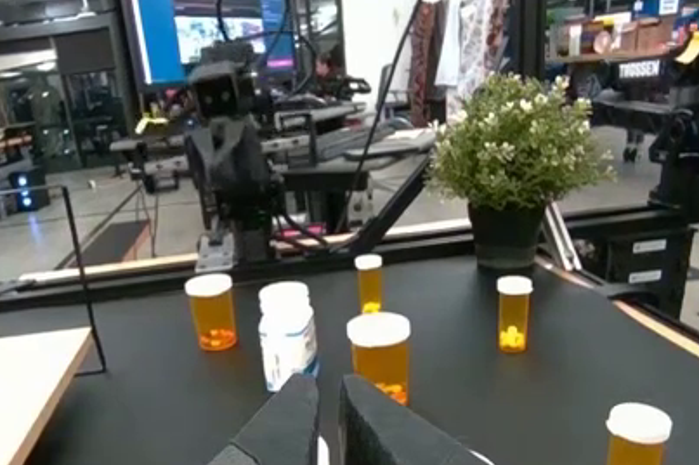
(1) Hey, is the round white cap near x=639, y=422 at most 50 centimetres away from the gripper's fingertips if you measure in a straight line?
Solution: yes
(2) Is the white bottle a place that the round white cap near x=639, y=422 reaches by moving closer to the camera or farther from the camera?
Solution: farther
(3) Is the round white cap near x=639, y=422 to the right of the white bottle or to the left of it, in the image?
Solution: right
